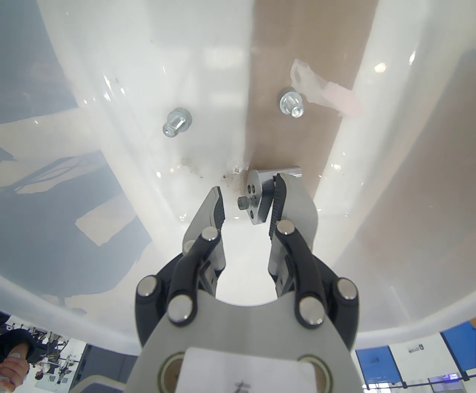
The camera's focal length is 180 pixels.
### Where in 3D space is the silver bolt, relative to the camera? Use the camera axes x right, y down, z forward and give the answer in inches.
-1.6, -1.4, 3.8

